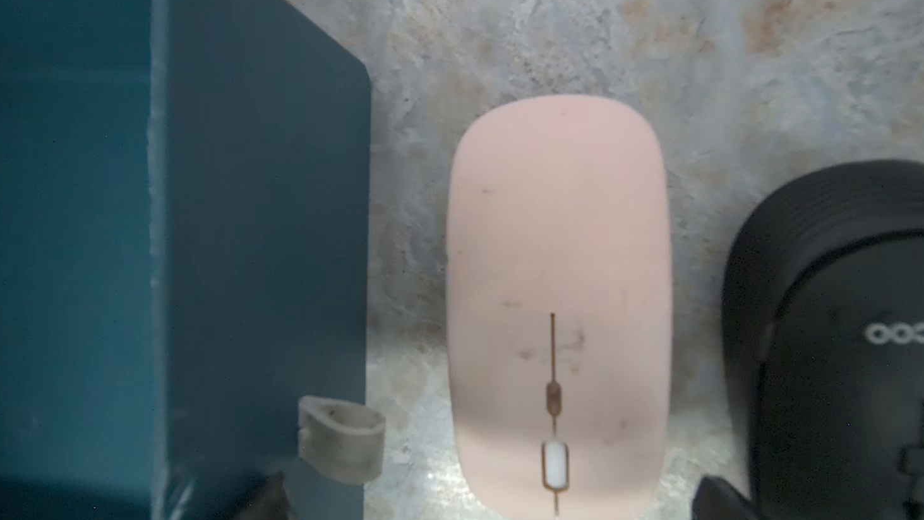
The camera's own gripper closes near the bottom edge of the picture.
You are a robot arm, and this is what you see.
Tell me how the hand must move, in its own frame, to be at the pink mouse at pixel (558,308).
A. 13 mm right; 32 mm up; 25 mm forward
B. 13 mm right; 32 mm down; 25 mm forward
A

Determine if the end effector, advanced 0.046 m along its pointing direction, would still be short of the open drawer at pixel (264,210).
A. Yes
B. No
B

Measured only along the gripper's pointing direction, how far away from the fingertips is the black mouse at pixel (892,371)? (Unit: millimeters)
7 mm

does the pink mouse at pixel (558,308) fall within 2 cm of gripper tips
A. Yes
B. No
B

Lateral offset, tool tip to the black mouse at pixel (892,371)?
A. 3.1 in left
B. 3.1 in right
B

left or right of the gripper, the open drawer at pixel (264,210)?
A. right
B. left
B

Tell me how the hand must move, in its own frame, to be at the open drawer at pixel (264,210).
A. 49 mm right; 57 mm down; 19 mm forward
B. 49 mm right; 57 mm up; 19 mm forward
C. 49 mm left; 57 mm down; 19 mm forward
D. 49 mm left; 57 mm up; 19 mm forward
D

